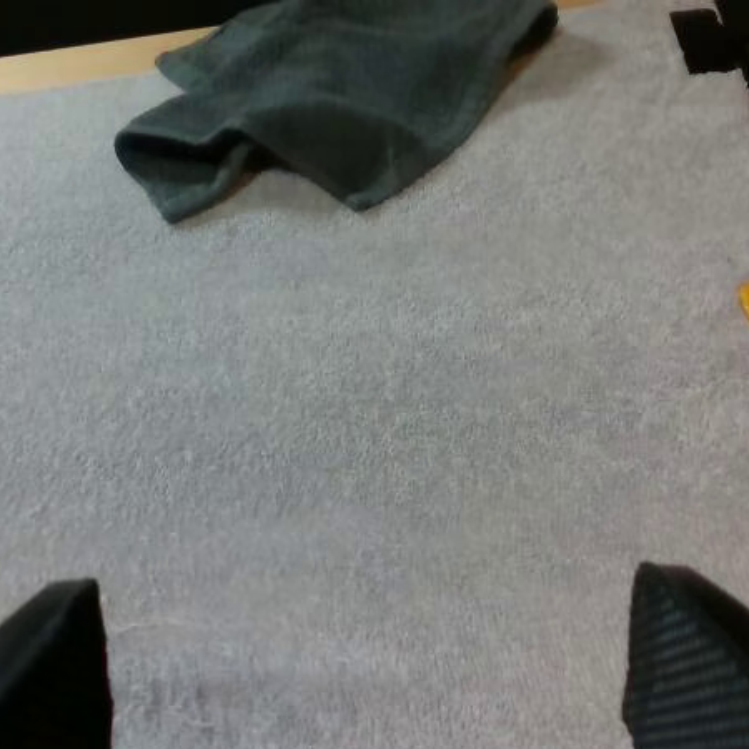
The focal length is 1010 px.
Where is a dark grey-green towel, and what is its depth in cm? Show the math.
Position in the image: (347, 92)
Endpoints: (138, 116), (495, 94)
Apparent size = √((495 − 138)² + (116 − 94)²) = 358 px
True size ≈ 20.4 cm
Depth = focal length × true size ÷ apparent size = 1010 × 20.4 ÷ 358 = 57.6 cm
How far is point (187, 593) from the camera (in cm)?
38.8
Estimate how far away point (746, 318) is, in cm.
44.0
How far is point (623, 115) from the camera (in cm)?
55.6
